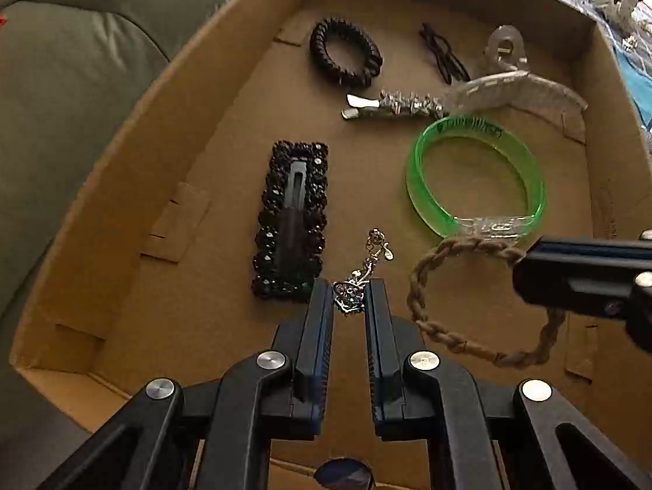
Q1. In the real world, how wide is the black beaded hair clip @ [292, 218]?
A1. The span of the black beaded hair clip @ [292, 218] from edge to edge is 29mm.

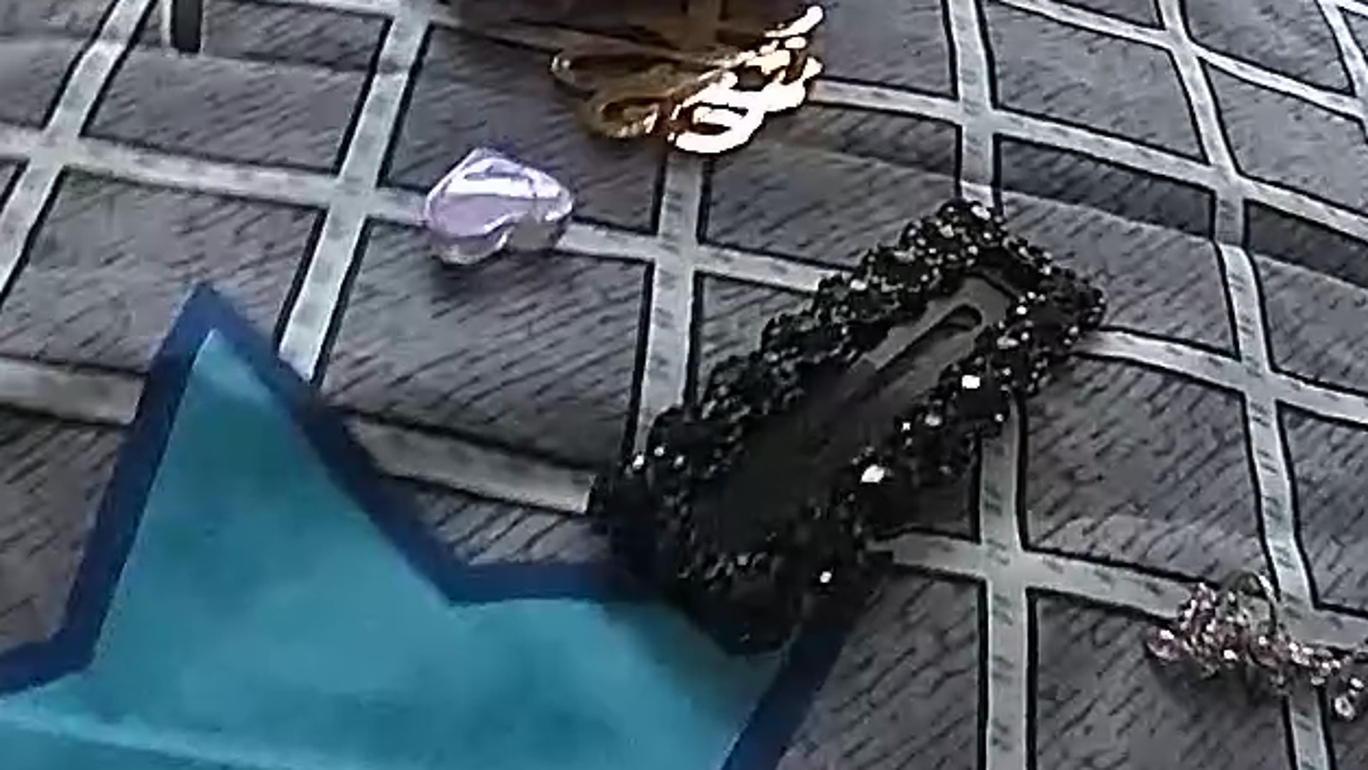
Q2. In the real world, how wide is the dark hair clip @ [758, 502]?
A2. The span of the dark hair clip @ [758, 502] from edge to edge is 28mm.

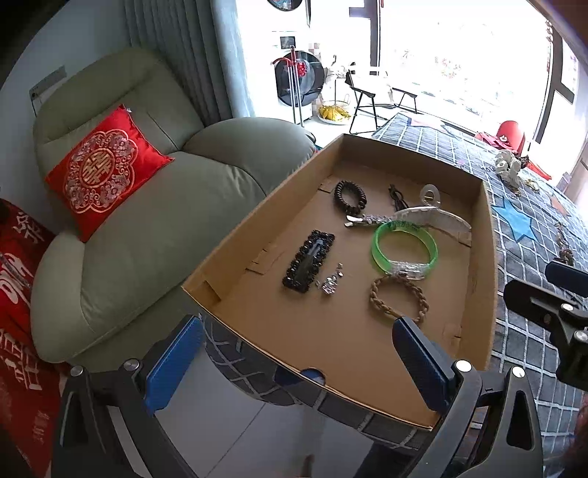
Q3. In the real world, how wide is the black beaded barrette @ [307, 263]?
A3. The span of the black beaded barrette @ [307, 263] from edge to edge is 28mm.

